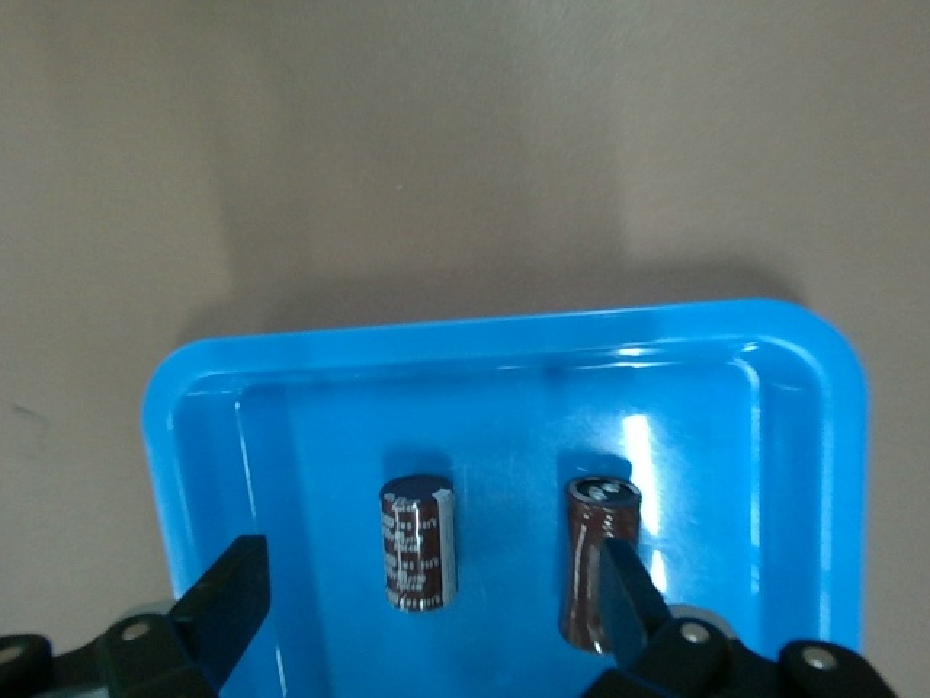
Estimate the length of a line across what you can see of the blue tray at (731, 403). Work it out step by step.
True size ≈ 26.0 cm
Opposite edges: (165, 534), (863, 483)
Apparent size = √((863 - 165)² + (534 - 483)²) = 700 px
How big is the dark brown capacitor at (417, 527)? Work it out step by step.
True size ≈ 5.2 cm
Opposite edges: (416, 475), (421, 609)
Apparent size = √((421 - 416)² + (609 - 475)²) = 134 px
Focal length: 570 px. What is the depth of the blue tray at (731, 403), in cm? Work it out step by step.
Depth = focal length · true size / apparent size = 570 · 26.0 / 700 = 21.2 cm
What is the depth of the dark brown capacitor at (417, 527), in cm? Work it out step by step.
Depth = focal length · true size / apparent size = 570 · 5.2 / 134 = 22.1 cm
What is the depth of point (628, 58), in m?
0.201
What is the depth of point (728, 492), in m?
0.222
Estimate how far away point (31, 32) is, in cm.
23.2
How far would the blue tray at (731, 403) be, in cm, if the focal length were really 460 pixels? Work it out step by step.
Depth = focal length · true size / apparent size = 460 · 26.0 / 700 = 17.1 cm
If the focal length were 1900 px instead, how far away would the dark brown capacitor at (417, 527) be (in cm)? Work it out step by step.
Depth = focal length · true size / apparent size = 1900 · 5.2 / 134 = 73.7 cm
